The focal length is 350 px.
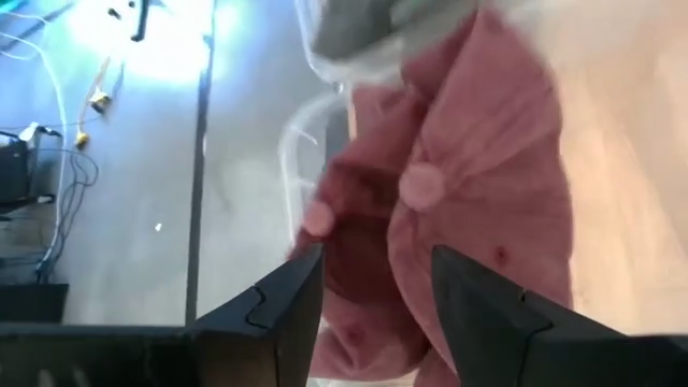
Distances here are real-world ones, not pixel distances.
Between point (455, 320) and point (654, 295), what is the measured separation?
0.26 meters

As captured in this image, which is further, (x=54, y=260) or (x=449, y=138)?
(x=54, y=260)

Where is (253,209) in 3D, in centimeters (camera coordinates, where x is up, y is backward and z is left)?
(-5.3, -154.0, 41.6)

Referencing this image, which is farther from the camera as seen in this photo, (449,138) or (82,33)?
(82,33)

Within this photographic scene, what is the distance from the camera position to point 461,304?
0.08m

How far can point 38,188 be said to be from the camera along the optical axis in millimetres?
2369

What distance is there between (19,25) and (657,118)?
4644mm

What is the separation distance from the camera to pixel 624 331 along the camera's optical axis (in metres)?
0.25

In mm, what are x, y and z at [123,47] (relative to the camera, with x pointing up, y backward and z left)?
(1028, -2372, 1544)

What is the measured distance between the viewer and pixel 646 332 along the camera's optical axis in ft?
0.81

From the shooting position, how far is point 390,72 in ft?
0.76

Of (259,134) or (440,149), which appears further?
(259,134)

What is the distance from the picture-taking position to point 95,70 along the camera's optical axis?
246.5 cm

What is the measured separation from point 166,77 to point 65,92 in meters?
1.15

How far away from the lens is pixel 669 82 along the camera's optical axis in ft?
0.89

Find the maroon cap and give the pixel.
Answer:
(473, 194)

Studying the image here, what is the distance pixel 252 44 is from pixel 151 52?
877 mm

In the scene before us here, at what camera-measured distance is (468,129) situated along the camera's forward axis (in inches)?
5.55
